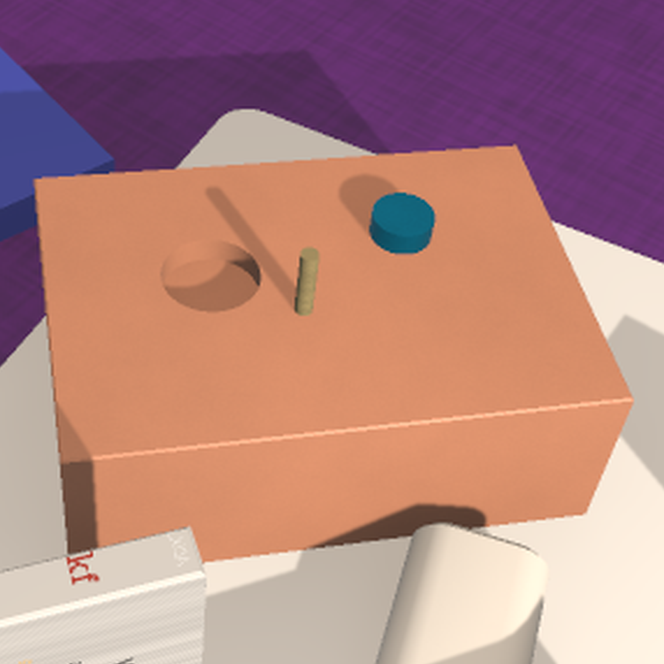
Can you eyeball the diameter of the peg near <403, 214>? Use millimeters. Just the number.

15

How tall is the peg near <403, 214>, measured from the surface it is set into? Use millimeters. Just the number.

6

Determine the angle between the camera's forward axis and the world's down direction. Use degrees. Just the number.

42

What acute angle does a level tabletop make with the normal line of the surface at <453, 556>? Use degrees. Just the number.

89

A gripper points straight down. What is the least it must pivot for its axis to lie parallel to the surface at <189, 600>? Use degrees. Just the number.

0

